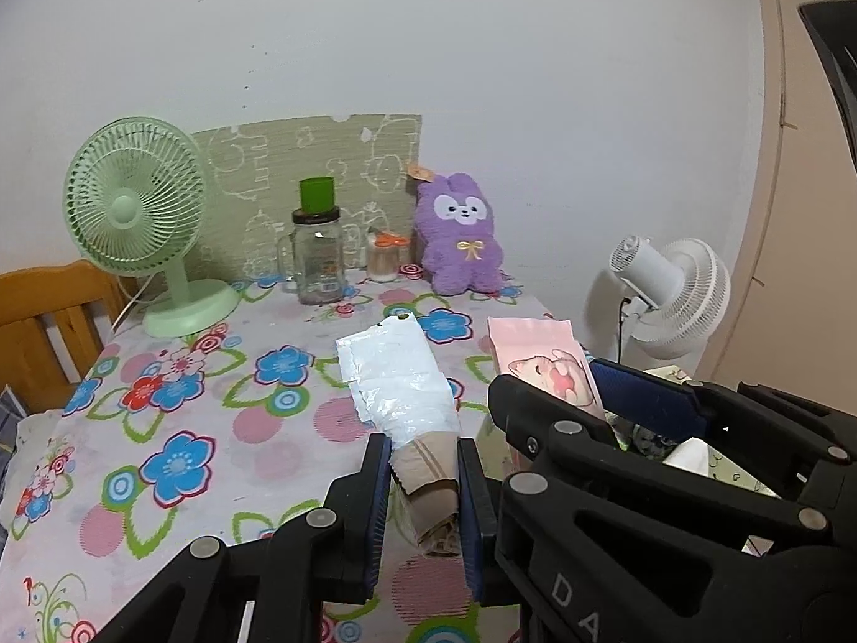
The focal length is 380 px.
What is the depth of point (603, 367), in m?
0.14
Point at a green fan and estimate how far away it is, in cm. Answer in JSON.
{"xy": [132, 203], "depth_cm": 34.1}
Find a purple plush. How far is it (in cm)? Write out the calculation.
Position in the image: (453, 216)
Edges: (422, 241), (493, 227)
Apparent span = √((493 - 422)² + (241 - 227)²) = 72 px
Real span ≈ 12.4 cm
Distance from the camera = focal length · real span / apparent span = 380 · 12.4 / 72 = 65.4 cm
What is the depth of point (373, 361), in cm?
14.1
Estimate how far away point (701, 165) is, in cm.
74.6
